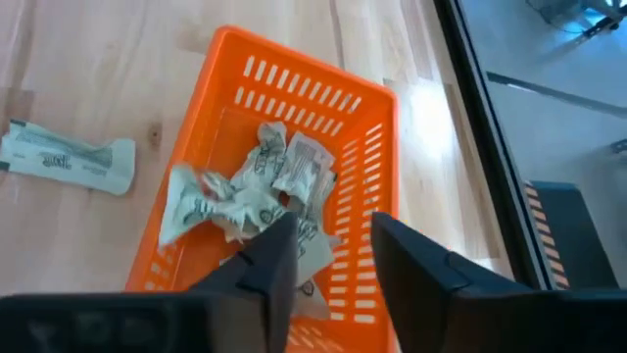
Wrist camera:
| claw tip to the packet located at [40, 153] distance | 15.5 centimeters. |
